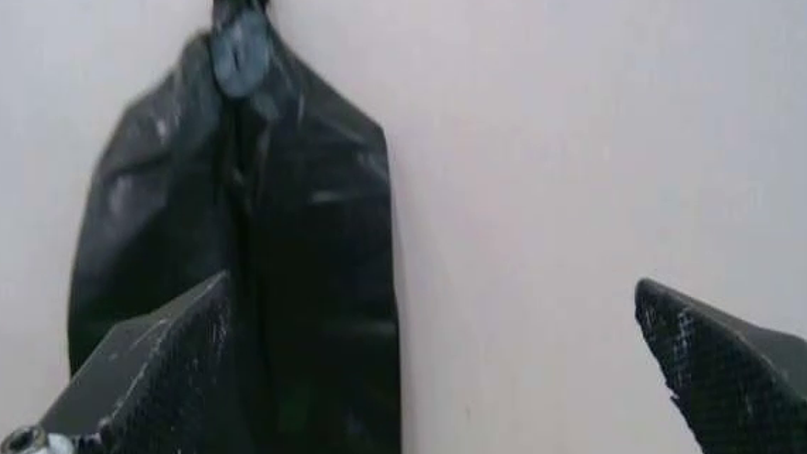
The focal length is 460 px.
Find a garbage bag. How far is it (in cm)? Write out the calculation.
Location: (242, 169)
Opposite edges: (74, 271), (392, 267)
Apparent size = sqrt((392 - 74)**2 + (271 - 267)**2) = 318 px
Actual size ~ 31.2 cm
Distance from the camera = focal length * actual size / apparent size = 460 * 31.2 / 318 = 45.1 cm
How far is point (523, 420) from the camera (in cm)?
49.6
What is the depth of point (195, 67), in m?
0.478
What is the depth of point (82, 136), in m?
0.547
